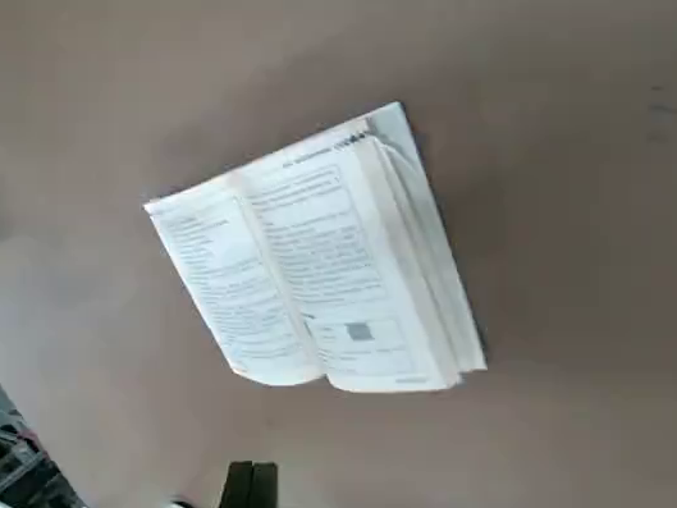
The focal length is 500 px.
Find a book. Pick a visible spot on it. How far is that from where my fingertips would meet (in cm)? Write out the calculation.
Where the fingertips would meet: at (257, 482), depth ≈ 15.6 cm
Book: at (312, 259), depth ≈ 44.3 cm
Ahead = object depth - fingertip depth = 44.3 - 15.6 = 28.7 cm
Right of the fingertips ≈ 3.4 cm
Down from the fingertips ≈ -9.9 cm
Distance = sqrt(ahead^2 + right^2 + down^2) = sqrt(28.7^2 + 3.4^2 + (-9.9)^2) = 30.5 cm
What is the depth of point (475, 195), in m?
0.37
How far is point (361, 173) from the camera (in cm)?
37.2
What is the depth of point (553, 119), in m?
0.32
